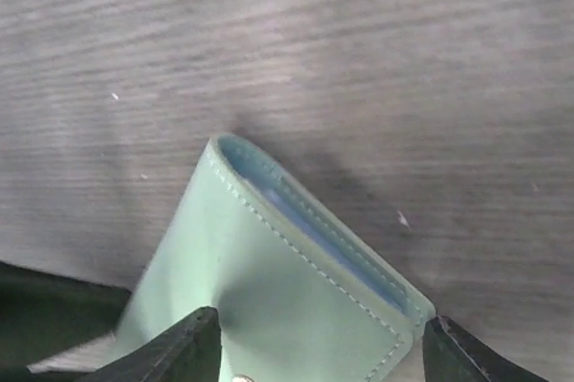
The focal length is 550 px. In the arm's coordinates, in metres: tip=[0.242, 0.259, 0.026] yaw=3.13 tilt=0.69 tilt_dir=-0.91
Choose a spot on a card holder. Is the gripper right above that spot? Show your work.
Card holder: pixel (259, 256)
Where the gripper would land: (320, 328)
Offset right in the image ~ -0.011 m
Offset up in the image ~ 0.022 m
Image right, in the arm's axes = (cos(yaw), sin(yaw)) = (cos(3.13), sin(3.13)) = (-1.000, 0.012)
Image up, in the arm's axes = (-sin(yaw), cos(yaw)) = (-0.012, -1.000)
Move = offset right * image right + offset up * image up = -0.011 * (-1.000, 0.012) + 0.022 * (-0.012, -1.000) = (0.011, -0.022) m
New position = tip + move = (0.242, 0.259) + (0.011, -0.022) = (0.253, 0.237) m
Length of the move = sqrt(0.011**2 + (-0.022)**2) = 0.025 m
Lined up (within 0.02 m)? 0.025 >= 0.02, so no
